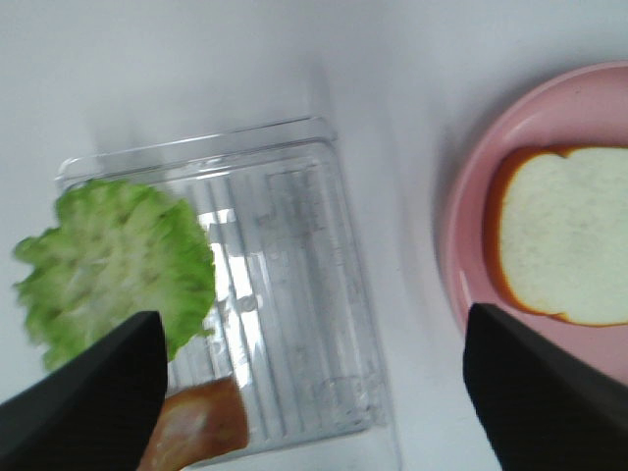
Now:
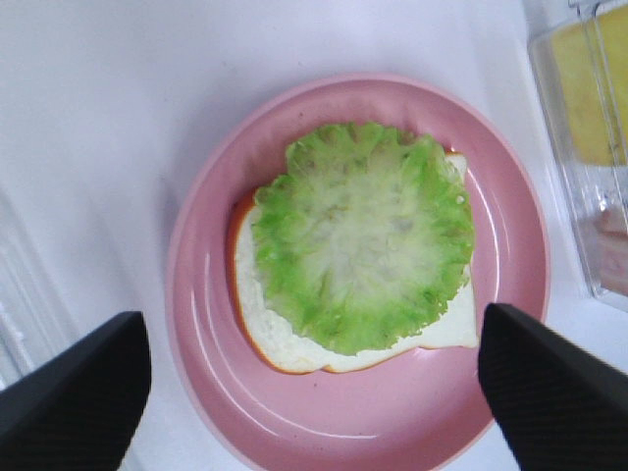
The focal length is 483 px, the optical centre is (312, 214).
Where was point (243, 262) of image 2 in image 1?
[510, 205]
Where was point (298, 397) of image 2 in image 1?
hidden
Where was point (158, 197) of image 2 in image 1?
[441, 143]
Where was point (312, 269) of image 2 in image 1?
[571, 223]
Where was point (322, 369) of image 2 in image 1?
[556, 316]
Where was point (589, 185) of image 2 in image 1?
out of view
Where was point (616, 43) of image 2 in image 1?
out of view
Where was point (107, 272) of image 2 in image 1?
[392, 195]
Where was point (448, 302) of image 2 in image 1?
out of view
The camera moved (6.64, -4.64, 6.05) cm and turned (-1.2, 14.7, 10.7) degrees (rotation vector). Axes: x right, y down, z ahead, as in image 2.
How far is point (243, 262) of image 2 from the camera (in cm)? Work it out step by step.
Match in image 1: (510, 205)
Lens distortion: small
Without the rotation = (510, 205) rotated by (1.2, -14.7, -10.7) degrees = (372, 173)
Parallax in x = 372 - 243 = 129 px
Pixels from centre = 372 - 312 = 60 px
Depth = (focal length * move right - pixels from centre * move ahead) / parallax = (483 * 6.64 - 60 * 6.05) / 129 = (3207.12 - 363) / 129 = 2844.12 / 129 = 22.0 cm
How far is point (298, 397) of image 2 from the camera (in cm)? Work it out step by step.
Match in image 1: hidden, so can't triangulate
Estimated depth: about 26.1 cm
